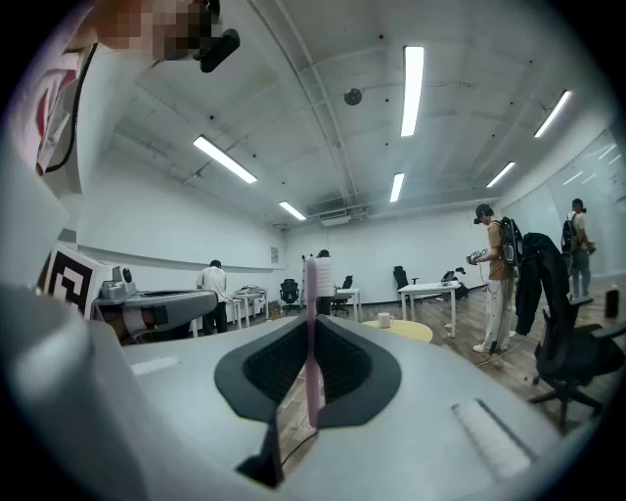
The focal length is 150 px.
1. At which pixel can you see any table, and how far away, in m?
(410, 333), 0.74 metres
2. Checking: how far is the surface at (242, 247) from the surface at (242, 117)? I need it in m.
The surface at (242, 247) and the surface at (242, 117) sit about 2.97 metres from each other.
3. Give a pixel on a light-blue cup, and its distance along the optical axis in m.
This image doesn't seem to have a light-blue cup in it.
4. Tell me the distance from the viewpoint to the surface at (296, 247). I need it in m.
The surface at (296, 247) appears at a camera distance of 5.51 metres.
